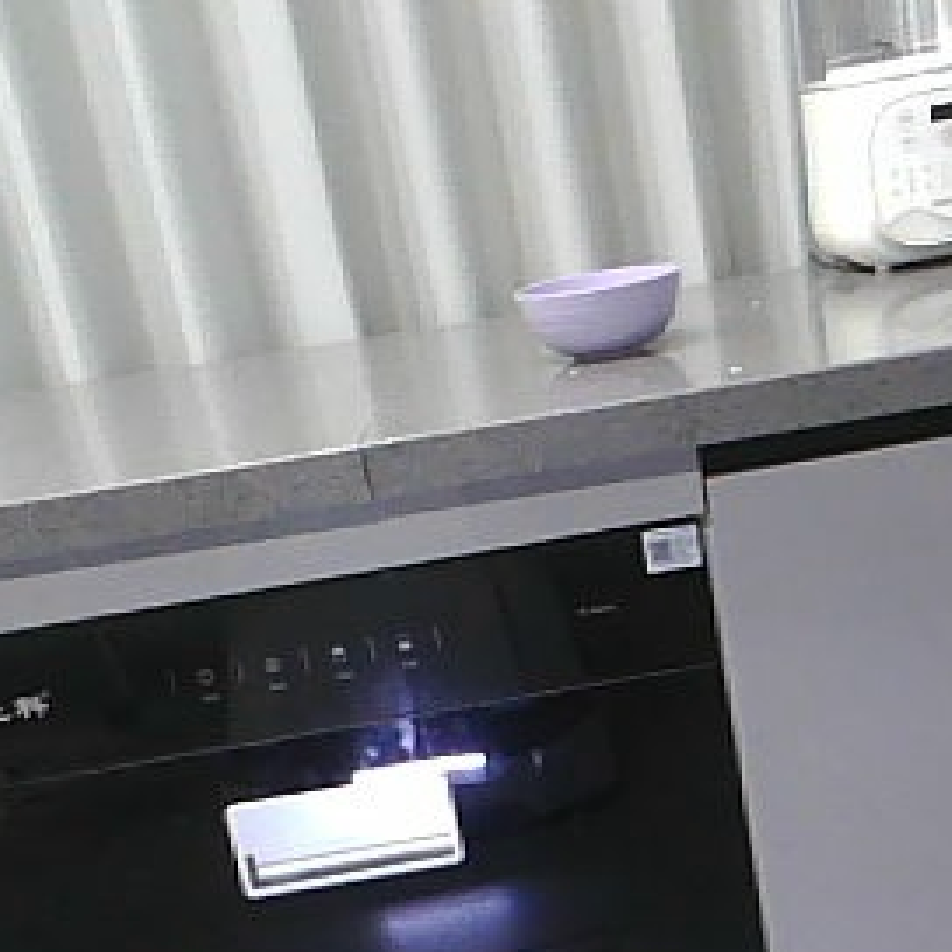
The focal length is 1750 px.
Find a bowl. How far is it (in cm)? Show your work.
Position in the image: (600, 309)
Opposite edges: (530, 325), (676, 304)
Size in the image = √((676 − 530)² + (325 − 304)²) = 148 px
Physical size ≈ 11.5 cm
Distance from the camera = focal length × physical size / size in the image = 1750 × 11.5 / 148 = 136.0 cm
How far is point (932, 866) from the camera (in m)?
1.353
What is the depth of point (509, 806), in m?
1.309
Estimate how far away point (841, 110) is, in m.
1.590
